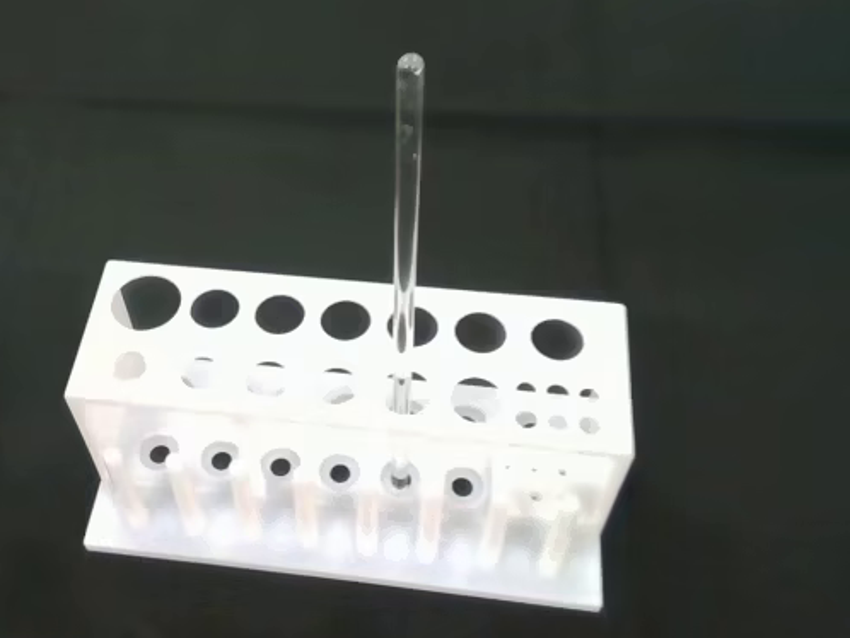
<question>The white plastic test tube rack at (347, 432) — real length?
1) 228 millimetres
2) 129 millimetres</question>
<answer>1) 228 millimetres</answer>
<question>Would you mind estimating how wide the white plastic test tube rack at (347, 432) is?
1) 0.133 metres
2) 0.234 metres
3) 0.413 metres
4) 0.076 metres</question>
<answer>1) 0.133 metres</answer>
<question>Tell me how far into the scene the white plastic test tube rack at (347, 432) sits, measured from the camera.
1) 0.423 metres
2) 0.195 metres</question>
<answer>1) 0.423 metres</answer>
